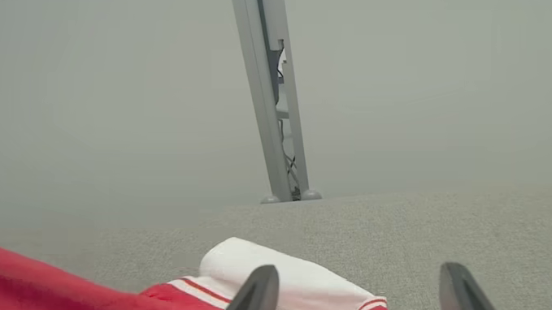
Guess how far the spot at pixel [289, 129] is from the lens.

735 mm

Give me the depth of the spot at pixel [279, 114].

729 mm

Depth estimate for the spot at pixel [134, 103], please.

725 mm

